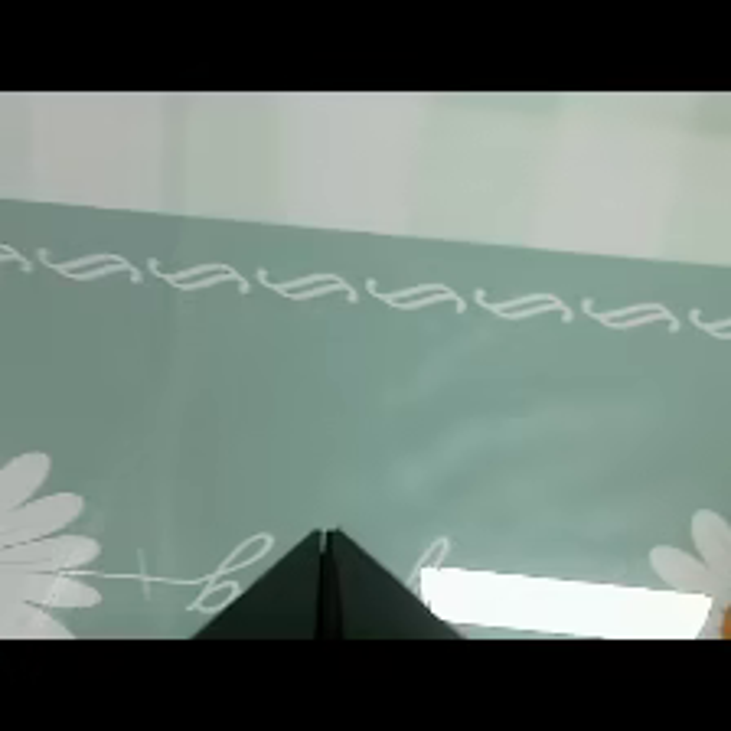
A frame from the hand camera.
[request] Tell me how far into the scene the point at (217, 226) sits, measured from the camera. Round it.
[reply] 26 centimeters
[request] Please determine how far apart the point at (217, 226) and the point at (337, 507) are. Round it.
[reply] 12 centimeters
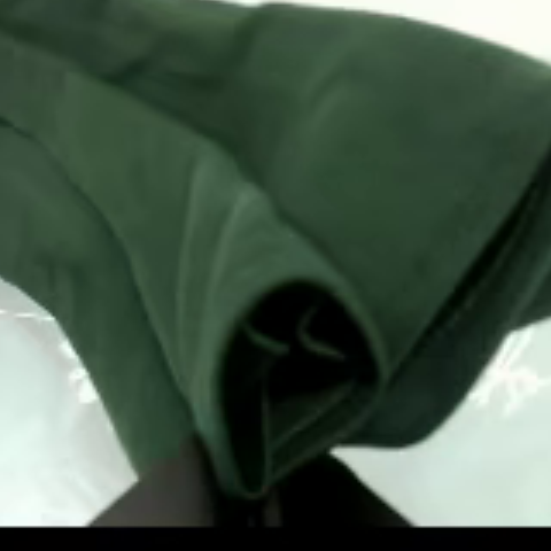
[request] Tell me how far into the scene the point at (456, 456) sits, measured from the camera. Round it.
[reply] 37 centimeters
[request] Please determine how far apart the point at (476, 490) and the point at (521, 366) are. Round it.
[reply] 6 centimeters
